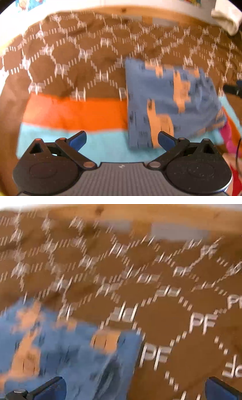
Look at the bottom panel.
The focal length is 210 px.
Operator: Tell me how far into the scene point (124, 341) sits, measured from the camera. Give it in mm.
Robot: 244 mm
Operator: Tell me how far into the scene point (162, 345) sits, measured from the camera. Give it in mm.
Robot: 253 mm
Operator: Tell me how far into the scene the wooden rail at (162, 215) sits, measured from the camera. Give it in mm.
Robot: 483 mm
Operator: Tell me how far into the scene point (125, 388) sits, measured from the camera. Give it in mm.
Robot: 209 mm
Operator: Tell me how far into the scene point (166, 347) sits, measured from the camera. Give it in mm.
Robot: 250 mm
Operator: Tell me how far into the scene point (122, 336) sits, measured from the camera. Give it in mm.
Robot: 249 mm
